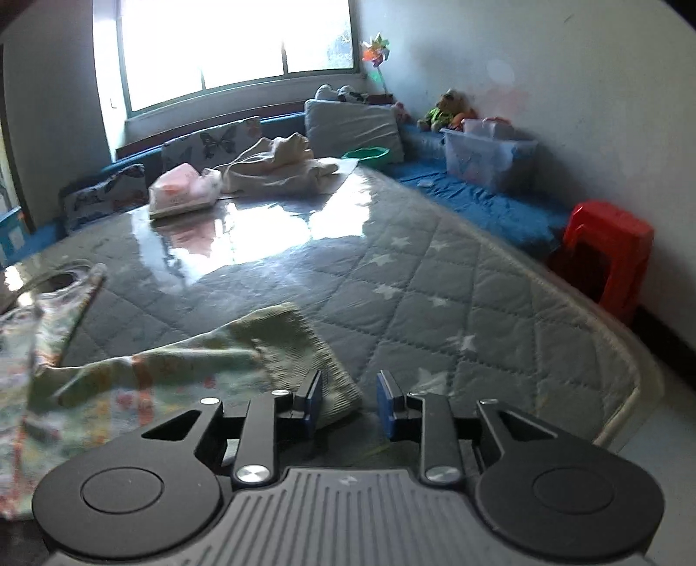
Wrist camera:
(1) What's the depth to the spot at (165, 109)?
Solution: Estimated at 190.9 centimeters.
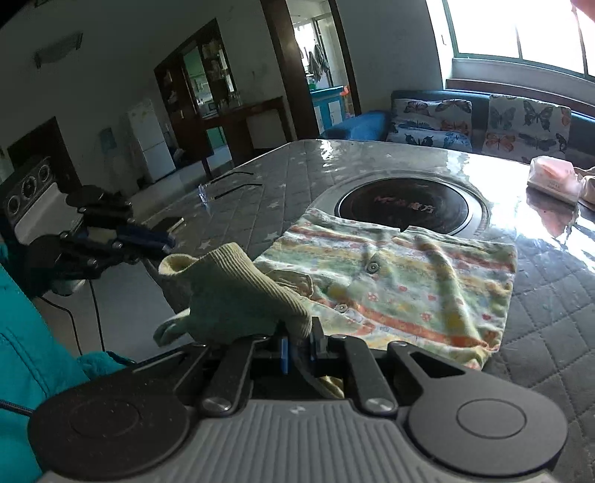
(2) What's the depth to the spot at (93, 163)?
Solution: Estimated at 358.2 centimeters.
